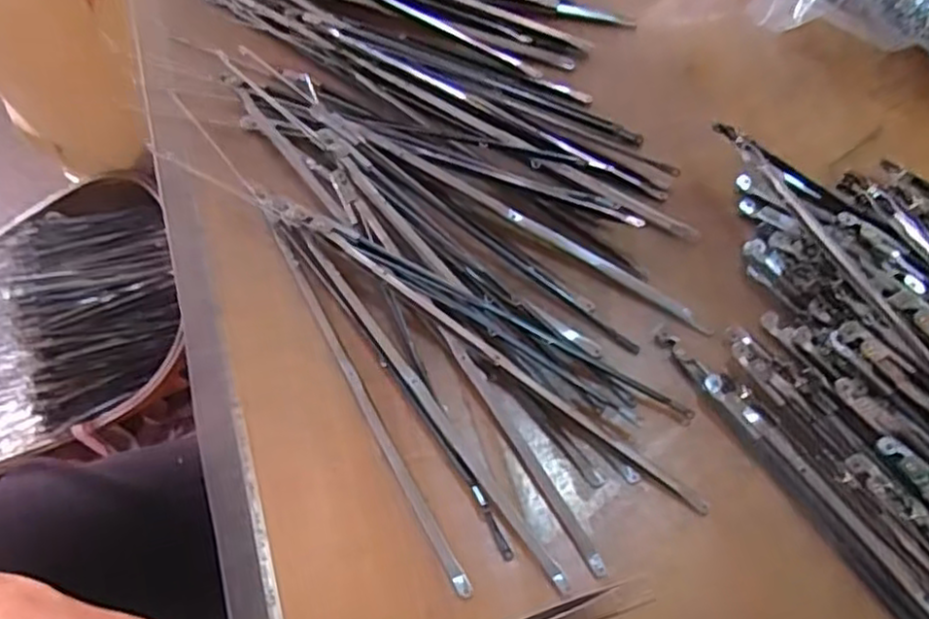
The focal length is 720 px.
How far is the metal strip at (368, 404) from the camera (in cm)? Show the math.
Opposite edges: (265, 214), (468, 600)
Actual size ~ 16.5 cm
Apparent size = sqrt((468 - 265)**2 + (600 - 214)**2) = 436 px
Distance = focal length * actual size / apparent size = 720 * 16.5 / 436 = 27.2 cm
